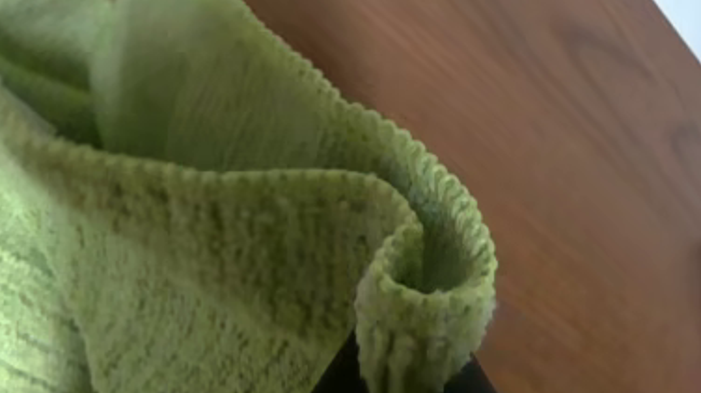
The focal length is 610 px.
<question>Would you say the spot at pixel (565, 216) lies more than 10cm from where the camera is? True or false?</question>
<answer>true</answer>
